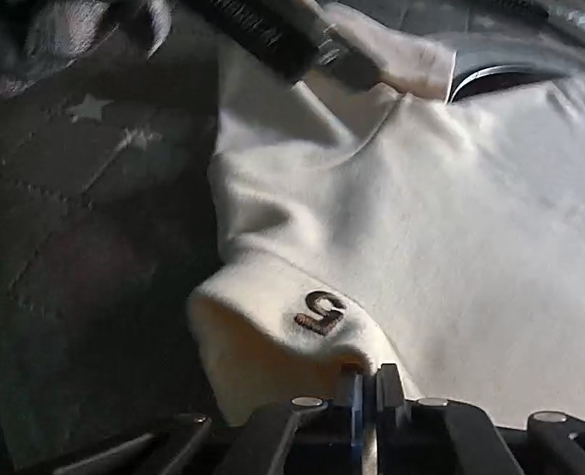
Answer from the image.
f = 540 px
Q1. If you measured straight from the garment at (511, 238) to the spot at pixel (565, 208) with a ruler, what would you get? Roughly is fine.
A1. Roughly 5 cm

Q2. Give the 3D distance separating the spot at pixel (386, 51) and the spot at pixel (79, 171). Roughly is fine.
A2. Roughly 19 cm

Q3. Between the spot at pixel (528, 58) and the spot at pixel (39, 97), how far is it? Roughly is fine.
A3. Roughly 36 cm

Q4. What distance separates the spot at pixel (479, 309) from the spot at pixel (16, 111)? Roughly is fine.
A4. Roughly 26 cm

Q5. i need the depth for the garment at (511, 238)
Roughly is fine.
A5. Roughly 24 cm

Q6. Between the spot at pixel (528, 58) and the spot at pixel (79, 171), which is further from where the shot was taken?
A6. The spot at pixel (528, 58)

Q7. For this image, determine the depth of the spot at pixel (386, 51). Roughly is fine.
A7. Roughly 31 cm

